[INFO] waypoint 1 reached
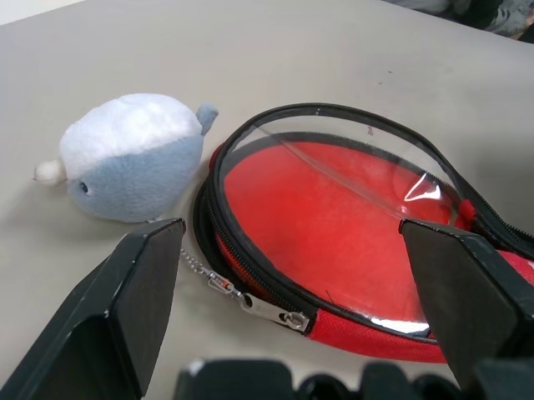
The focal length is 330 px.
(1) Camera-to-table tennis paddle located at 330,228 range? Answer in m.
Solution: ~0.181 meters
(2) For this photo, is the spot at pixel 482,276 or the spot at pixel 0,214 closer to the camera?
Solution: the spot at pixel 482,276
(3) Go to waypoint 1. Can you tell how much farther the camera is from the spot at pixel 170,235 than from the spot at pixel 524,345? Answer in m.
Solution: ~0.034 meters
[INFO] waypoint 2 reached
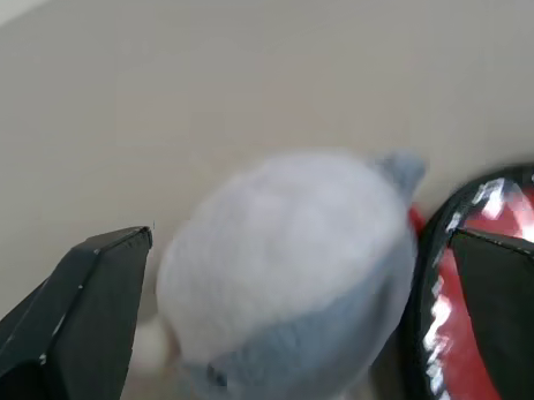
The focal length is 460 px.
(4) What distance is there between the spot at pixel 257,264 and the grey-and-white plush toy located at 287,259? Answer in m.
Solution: ~0.008 meters
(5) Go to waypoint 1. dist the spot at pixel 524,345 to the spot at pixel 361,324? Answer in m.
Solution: ~0.084 meters
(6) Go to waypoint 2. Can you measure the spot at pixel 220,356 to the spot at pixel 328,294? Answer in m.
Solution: ~0.031 meters
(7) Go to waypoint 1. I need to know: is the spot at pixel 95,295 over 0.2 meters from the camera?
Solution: no
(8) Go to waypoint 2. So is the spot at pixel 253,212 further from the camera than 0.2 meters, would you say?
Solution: no
